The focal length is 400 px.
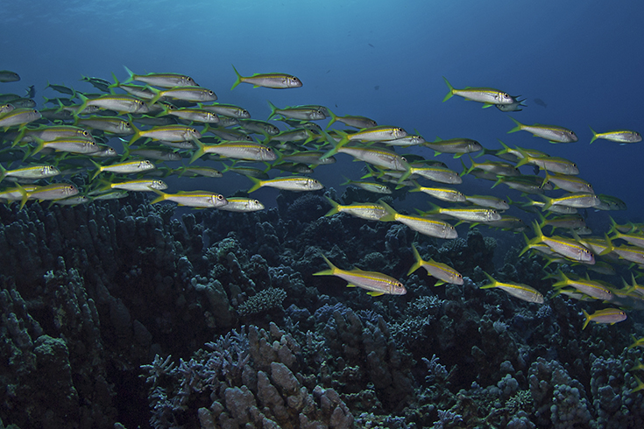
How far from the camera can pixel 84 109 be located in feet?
19.5

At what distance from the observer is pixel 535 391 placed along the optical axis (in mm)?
3561

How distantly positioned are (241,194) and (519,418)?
785cm

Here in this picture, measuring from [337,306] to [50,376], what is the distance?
9.57ft

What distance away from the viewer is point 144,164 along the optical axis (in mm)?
5382

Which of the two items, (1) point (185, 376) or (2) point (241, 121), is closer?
(1) point (185, 376)

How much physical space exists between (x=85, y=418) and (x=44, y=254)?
241 cm

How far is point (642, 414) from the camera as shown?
346 cm

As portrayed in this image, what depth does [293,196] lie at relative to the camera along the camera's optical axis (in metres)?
11.7

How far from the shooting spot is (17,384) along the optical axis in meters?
3.90

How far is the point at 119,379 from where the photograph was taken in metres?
4.72

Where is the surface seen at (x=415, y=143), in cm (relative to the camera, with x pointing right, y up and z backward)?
(131, 98, -537)

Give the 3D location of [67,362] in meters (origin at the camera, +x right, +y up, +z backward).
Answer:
(-2.41, -1.43, -4.07)

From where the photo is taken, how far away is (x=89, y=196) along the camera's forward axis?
5.80m

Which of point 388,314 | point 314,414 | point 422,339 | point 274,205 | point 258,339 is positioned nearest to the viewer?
point 314,414

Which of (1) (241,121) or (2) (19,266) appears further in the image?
(1) (241,121)

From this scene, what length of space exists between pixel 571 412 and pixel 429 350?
2.07 meters

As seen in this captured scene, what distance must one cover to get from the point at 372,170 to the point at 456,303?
2543 mm

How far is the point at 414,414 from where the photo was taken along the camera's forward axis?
367 cm

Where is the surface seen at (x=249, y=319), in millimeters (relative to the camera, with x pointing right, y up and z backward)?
(-939, -1414, -5406)

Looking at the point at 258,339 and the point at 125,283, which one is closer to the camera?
the point at 258,339

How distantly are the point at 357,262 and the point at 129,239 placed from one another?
4.19 meters

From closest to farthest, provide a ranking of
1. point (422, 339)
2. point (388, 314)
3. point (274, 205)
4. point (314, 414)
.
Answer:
1. point (314, 414)
2. point (422, 339)
3. point (388, 314)
4. point (274, 205)
